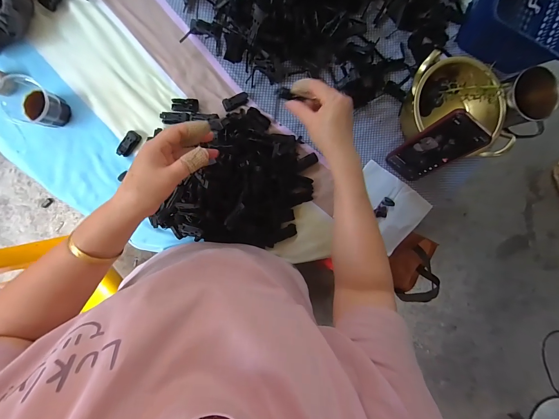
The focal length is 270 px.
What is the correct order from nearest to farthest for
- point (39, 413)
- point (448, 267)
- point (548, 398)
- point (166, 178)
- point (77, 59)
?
point (39, 413) < point (166, 178) < point (77, 59) < point (448, 267) < point (548, 398)

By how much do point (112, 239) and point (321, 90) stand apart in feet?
1.017

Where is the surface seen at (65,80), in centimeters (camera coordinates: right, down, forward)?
(-36.6, -22.2, 46.5)

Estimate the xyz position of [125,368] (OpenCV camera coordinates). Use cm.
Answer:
(-10.1, 10.5, 17.8)

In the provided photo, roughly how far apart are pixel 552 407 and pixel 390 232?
2.133m

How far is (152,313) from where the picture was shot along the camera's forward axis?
0.707ft

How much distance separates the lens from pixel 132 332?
0.198 m

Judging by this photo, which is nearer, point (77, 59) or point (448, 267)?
point (77, 59)

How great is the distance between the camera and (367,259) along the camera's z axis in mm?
359

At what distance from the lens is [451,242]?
1.482m

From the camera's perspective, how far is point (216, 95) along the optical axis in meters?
0.499

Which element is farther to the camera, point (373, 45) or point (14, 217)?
point (14, 217)

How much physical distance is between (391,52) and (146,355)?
624 millimetres

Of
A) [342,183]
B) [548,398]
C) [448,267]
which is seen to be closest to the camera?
[342,183]

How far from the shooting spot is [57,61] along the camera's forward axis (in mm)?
463

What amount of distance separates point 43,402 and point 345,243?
32.5 centimetres

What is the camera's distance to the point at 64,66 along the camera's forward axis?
464 mm

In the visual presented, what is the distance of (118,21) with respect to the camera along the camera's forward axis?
478 mm

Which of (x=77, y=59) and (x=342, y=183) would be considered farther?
(x=77, y=59)

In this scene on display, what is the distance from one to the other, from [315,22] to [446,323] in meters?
1.644

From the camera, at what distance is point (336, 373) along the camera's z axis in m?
0.212

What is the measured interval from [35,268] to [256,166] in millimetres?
316

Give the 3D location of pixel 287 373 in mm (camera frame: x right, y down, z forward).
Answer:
(6, 119, 198)
